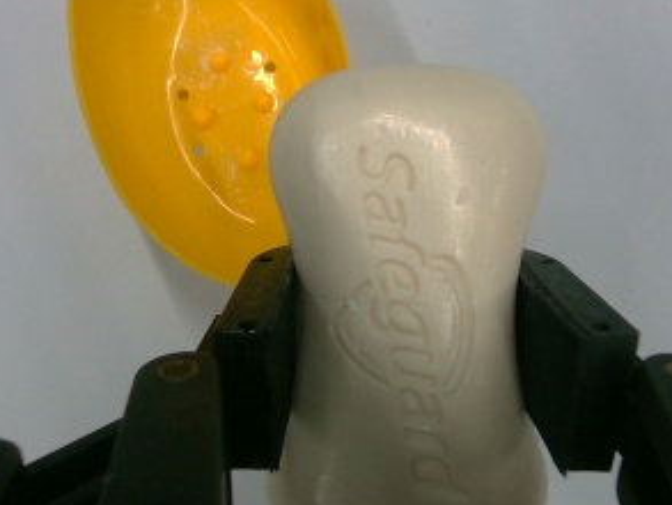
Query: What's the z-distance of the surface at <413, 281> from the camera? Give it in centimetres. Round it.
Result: 7 cm
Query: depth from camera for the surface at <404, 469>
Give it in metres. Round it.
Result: 0.07 m
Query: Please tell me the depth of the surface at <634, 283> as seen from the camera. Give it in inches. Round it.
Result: 8 in
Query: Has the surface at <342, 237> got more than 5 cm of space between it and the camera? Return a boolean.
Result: True
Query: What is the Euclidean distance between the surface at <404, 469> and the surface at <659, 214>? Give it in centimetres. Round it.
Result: 19 cm
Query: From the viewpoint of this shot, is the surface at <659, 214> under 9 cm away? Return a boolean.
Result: False
